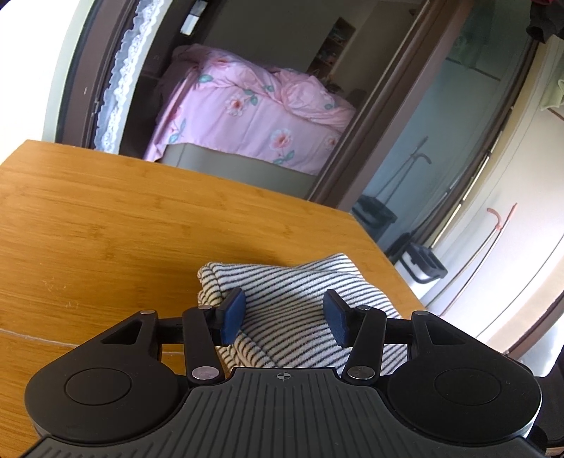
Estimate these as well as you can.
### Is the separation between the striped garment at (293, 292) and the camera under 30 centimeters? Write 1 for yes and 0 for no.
1

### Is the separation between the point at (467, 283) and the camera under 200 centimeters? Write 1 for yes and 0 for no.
1

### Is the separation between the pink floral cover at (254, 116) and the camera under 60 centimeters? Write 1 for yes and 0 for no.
0

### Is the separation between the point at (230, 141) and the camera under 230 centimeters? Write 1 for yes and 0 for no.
1

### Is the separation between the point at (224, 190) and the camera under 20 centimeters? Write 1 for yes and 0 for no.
0

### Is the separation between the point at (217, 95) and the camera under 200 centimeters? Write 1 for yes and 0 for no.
1

